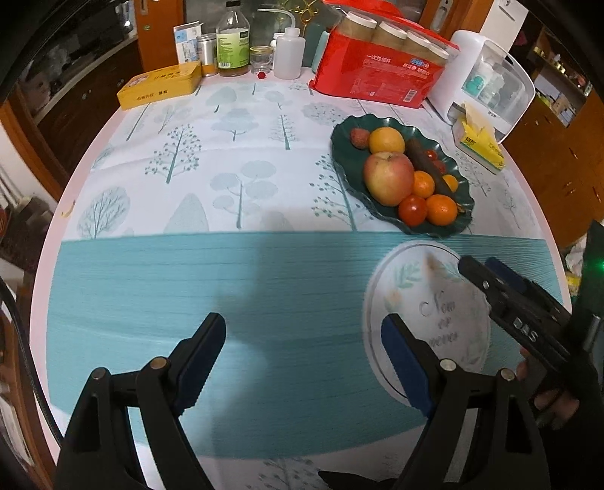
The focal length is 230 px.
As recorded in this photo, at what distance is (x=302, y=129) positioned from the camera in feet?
1.059

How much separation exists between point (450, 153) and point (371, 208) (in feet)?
0.959

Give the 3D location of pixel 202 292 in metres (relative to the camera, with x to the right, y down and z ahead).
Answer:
(-0.094, 0.036, 0.206)

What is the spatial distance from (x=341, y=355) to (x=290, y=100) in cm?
41.9

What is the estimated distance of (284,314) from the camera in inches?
8.23

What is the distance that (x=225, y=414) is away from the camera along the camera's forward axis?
16.3 cm

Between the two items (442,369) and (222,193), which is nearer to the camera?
(442,369)

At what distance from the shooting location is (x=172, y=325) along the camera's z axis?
0.189 meters

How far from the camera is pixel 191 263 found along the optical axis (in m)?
0.216

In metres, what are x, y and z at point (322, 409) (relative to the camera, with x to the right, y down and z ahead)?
(0.020, 0.140, 0.176)

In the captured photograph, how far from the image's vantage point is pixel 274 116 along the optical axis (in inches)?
13.06

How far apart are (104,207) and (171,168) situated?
0.370 feet

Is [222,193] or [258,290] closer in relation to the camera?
[258,290]

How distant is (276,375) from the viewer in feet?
0.608

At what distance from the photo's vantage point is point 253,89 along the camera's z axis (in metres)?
0.369

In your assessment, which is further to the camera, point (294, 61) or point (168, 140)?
point (294, 61)

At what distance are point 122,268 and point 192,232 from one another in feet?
0.305
